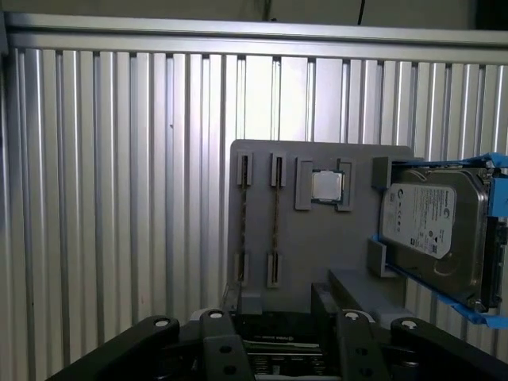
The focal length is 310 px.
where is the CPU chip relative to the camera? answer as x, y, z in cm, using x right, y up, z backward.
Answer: 7.7, 0.8, -34.4
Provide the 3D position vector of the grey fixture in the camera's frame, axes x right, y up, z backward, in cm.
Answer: 7.2, -5.1, -35.6
